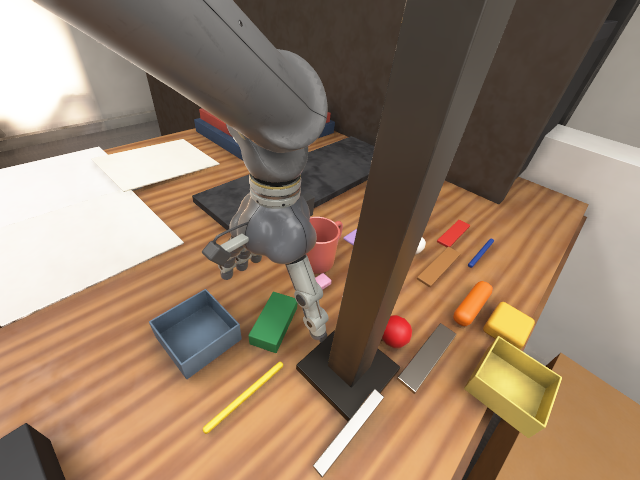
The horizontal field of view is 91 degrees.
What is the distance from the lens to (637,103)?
1.145 meters

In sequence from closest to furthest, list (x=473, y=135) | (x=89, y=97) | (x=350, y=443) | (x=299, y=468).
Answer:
(x=299, y=468) < (x=350, y=443) < (x=473, y=135) < (x=89, y=97)

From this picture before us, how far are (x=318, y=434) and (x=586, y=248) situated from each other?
111.4 cm

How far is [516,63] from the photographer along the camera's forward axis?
771mm

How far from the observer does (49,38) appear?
2.242 m

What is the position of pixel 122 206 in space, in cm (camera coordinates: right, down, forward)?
(-47.9, -8.1, 76.1)

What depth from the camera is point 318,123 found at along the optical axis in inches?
12.18

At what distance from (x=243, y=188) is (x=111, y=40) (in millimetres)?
681

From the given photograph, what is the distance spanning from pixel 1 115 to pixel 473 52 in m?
3.256

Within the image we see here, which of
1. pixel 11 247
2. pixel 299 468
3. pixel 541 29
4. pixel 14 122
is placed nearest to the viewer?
pixel 299 468

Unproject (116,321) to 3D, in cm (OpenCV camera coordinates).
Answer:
(-34.9, 14.0, 53.8)

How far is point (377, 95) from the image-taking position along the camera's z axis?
1.065 metres

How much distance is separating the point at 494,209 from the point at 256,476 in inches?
34.73

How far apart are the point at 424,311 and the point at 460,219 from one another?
0.368m

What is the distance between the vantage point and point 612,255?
101.2cm

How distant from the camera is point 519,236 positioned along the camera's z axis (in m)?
0.832

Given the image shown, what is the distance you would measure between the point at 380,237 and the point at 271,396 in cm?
31.8

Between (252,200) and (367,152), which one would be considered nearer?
(252,200)

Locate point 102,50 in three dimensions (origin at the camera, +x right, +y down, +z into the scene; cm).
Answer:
(-172.4, -150.2, 248.9)

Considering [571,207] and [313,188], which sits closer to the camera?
[313,188]

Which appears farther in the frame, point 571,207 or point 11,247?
point 571,207

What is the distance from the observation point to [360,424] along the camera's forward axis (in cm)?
43.0

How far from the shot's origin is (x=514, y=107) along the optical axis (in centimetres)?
81.3
